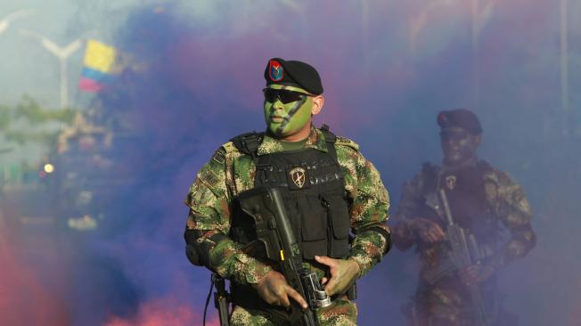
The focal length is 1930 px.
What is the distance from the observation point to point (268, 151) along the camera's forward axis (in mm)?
8172

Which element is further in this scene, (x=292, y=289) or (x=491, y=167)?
(x=491, y=167)

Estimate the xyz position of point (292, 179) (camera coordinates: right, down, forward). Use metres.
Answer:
(0.01, 0.07, 8.06)

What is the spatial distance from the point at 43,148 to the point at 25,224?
1.93 feet

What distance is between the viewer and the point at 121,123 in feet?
48.0

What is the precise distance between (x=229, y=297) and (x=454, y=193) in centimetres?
650

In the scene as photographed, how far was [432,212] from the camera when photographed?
14.5 m

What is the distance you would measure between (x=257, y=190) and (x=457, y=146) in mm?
6874

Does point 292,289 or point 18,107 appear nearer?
point 292,289

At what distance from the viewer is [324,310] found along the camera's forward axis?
26.2 feet

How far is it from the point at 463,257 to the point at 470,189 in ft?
1.72

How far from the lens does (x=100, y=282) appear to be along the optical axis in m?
14.5

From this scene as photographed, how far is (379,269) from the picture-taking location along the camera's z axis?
613 inches

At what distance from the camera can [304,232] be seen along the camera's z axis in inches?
312

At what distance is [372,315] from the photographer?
15680 millimetres

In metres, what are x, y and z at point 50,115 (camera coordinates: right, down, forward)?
(-1.80, -0.36, 14.41)

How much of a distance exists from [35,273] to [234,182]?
6.45m

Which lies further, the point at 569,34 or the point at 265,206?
the point at 569,34

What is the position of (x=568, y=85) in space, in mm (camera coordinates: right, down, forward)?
(2191, -614, 15156)

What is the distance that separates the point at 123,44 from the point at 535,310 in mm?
3892

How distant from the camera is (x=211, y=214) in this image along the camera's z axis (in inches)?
315
